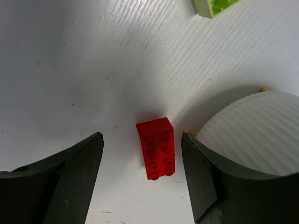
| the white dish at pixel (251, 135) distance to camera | 13.2 centimeters |
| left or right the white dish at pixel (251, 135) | Right |
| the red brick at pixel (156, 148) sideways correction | 1.2 centimeters to the right |
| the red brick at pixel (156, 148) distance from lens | 17.1 centimeters |
